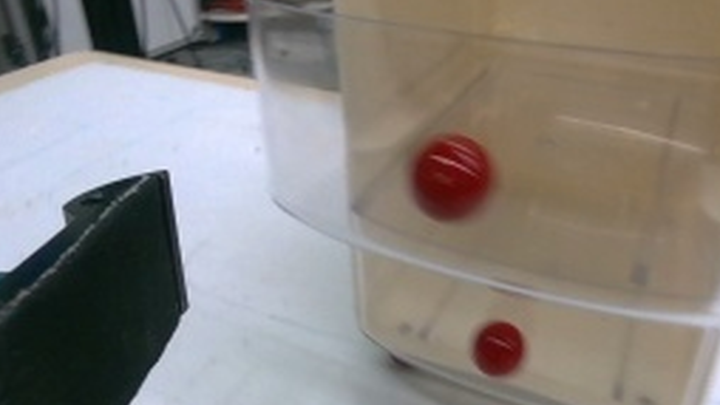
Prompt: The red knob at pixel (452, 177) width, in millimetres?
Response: 15 millimetres

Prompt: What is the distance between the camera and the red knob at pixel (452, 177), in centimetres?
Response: 11.8 centimetres

